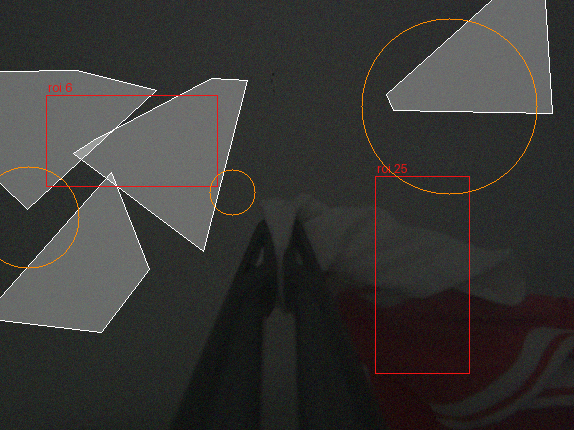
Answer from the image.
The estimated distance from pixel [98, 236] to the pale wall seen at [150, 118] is 0.215 m.
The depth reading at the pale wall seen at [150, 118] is 0.464 m.
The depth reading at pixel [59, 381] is 0.532 m.
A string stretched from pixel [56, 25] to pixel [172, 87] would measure 0.187 m.
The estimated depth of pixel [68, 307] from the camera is 0.505 m.
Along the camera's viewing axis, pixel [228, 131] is 0.484 m out.
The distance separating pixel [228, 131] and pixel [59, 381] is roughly 0.550 m.
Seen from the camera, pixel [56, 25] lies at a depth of 0.415 m.
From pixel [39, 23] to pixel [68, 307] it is 0.455 m.
